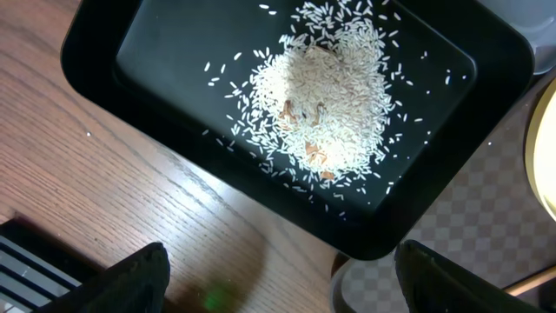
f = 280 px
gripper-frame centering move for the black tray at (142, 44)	Left by 10.7 cm; up by 5.5 cm.
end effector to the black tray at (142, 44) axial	16.2 cm.
